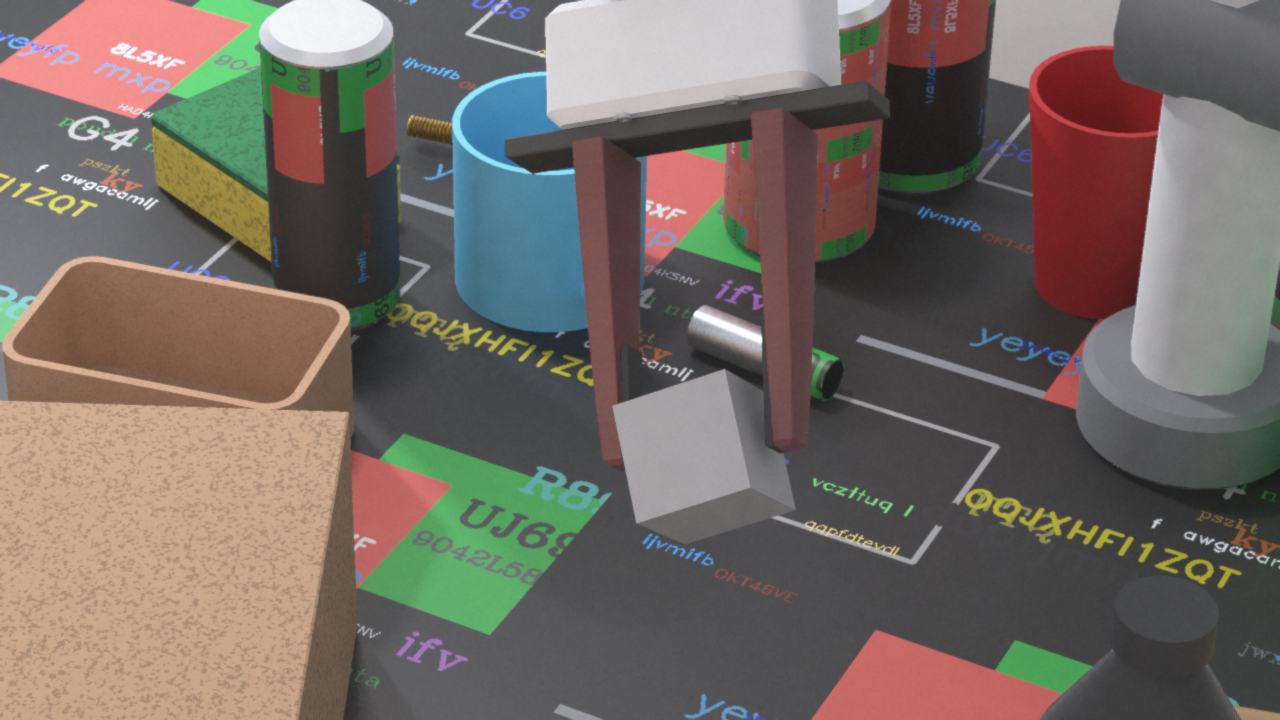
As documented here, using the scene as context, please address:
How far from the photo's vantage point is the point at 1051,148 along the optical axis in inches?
53.56

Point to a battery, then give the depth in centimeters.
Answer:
(746, 348), 135.7 centimeters

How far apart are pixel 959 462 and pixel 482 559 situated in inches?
7.75

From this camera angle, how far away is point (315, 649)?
42.94 inches

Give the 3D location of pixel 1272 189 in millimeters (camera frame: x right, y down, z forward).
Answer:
(237, -64, 1252)

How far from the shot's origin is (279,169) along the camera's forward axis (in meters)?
1.343

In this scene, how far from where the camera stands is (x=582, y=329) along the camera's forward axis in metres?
1.390

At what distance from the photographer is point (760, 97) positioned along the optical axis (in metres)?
0.954

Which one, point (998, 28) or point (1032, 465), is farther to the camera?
point (998, 28)

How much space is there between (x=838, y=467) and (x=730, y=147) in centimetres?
17.2

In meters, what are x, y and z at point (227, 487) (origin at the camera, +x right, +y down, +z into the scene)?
(-0.140, 0.043, 1.140)

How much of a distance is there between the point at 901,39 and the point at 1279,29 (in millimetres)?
263

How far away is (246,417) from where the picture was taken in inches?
46.15

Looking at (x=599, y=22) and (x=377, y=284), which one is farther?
(x=377, y=284)

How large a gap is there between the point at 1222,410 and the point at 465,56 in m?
0.442

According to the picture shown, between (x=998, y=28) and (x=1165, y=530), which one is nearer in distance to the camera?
(x=1165, y=530)

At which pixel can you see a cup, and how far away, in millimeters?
[1090, 180], 1357 millimeters

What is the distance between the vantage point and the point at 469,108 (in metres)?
1.390

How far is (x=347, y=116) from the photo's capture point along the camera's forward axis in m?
1.321
